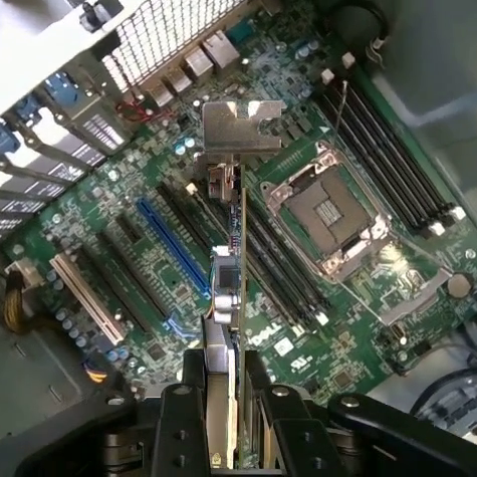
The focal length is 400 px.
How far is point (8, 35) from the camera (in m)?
0.330
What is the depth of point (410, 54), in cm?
26.7
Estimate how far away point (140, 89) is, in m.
0.287
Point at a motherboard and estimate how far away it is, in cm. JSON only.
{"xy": [370, 263], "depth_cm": 32.1}
